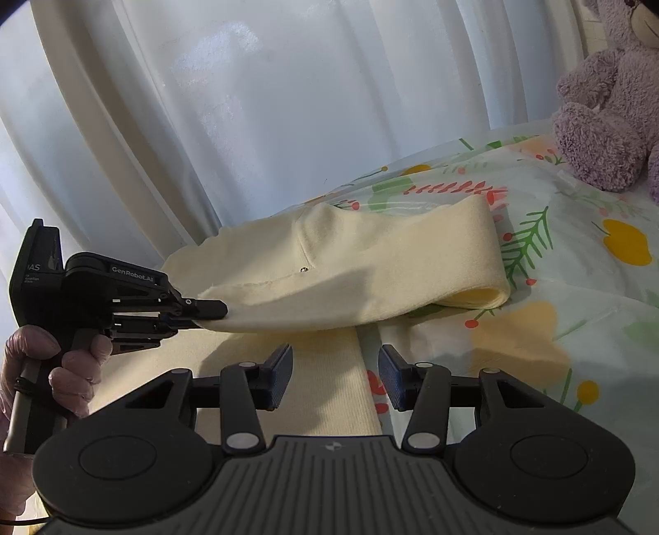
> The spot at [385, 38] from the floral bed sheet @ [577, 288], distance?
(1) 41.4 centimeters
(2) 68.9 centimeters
1
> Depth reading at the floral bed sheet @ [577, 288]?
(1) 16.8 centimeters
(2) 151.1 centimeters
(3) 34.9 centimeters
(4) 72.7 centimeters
1
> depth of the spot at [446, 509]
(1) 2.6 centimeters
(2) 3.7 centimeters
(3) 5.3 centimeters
2
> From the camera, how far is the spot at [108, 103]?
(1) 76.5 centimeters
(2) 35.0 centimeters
2
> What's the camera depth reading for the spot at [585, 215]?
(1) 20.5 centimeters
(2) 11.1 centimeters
1
